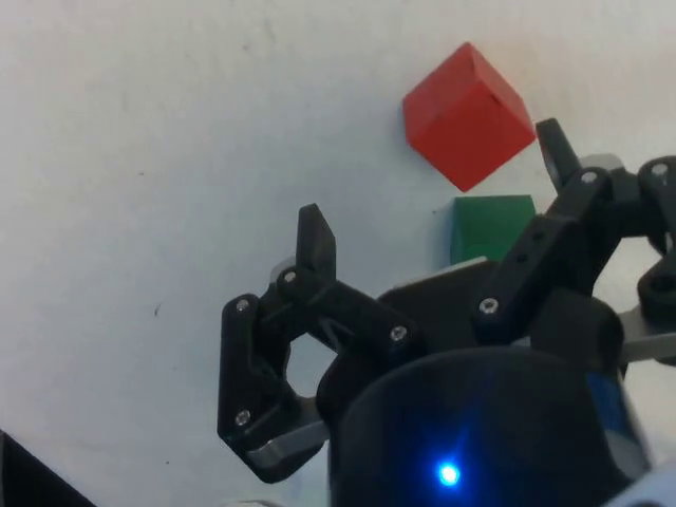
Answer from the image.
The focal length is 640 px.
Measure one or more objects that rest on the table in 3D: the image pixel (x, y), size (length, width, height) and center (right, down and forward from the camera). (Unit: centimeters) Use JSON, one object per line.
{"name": "red block", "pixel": [465, 118], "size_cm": [5.0, 5.0, 5.0], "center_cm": [7.0, -7.7, 35.2]}

